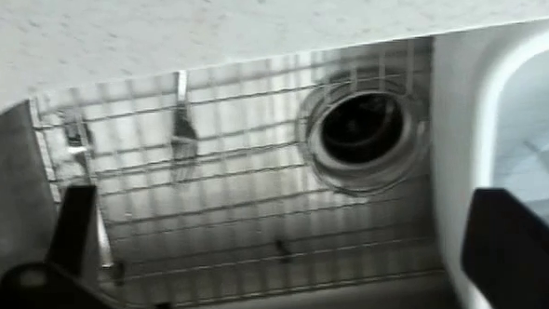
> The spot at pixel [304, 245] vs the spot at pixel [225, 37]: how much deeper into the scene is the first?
38.2cm
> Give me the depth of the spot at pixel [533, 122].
71.0cm
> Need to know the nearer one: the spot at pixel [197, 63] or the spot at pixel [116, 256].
the spot at pixel [197, 63]
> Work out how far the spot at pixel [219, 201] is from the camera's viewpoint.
74.1cm
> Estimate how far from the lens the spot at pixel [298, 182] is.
74.8cm
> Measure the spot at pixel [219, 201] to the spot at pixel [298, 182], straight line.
8.7cm
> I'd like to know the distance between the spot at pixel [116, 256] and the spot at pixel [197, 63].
40.1cm
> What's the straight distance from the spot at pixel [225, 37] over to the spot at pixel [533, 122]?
40.9cm
